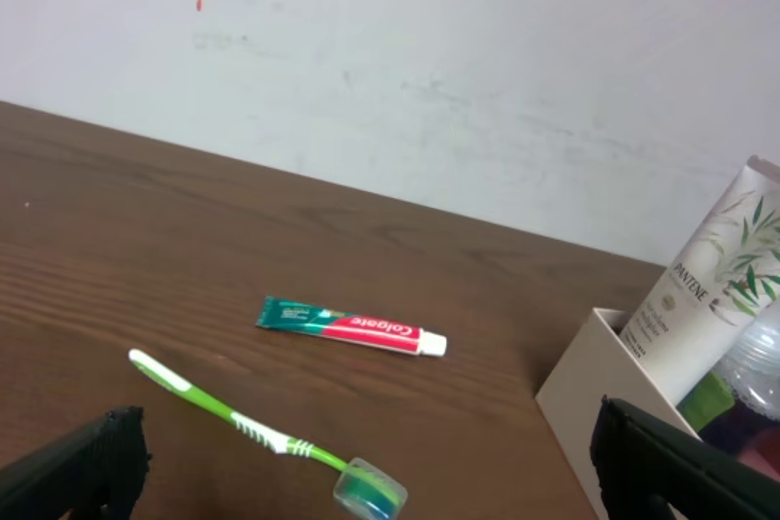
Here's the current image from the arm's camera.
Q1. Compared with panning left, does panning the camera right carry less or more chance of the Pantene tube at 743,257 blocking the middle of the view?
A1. more

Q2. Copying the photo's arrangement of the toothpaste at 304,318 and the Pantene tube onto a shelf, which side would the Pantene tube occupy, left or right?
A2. right

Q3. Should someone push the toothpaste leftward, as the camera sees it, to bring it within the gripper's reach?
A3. no

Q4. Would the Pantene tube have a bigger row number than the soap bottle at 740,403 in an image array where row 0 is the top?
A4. no

